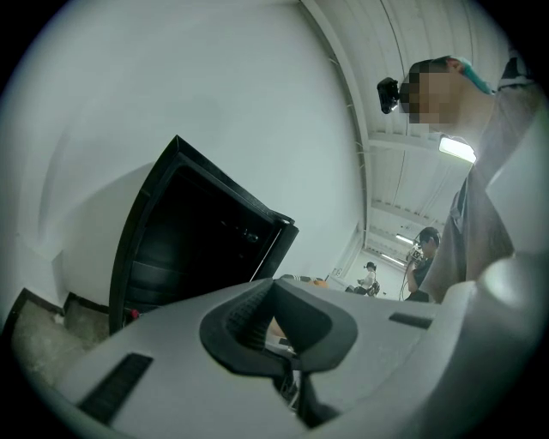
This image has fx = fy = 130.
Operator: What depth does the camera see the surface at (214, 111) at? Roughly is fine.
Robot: 0.5 metres from the camera.
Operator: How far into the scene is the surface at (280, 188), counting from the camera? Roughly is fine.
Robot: Roughly 0.9 metres from the viewpoint.
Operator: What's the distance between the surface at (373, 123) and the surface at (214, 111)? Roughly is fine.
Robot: 2.0 metres
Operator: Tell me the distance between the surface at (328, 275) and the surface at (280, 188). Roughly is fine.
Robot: That's roughly 2.6 metres.
